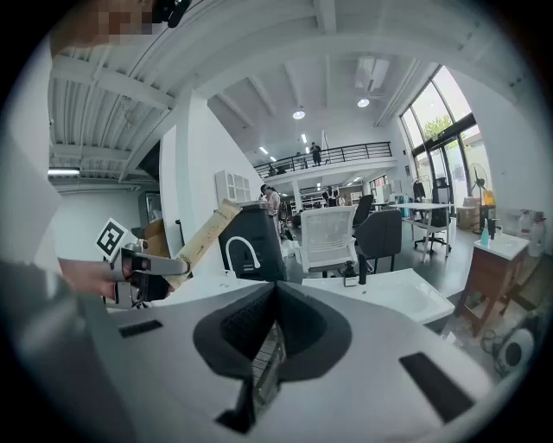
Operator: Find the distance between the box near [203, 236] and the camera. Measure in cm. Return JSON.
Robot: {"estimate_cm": 23}
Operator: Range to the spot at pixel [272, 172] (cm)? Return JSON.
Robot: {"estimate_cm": 628}
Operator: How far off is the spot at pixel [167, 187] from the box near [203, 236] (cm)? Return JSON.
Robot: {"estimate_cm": 191}
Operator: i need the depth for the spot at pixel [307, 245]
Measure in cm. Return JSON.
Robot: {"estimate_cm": 107}
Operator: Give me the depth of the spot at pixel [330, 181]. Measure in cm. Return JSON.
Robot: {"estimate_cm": 638}
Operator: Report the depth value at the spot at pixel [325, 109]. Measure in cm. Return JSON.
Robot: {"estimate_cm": 485}
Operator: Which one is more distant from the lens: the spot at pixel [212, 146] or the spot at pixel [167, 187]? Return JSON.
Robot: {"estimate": "spot at pixel [212, 146]"}
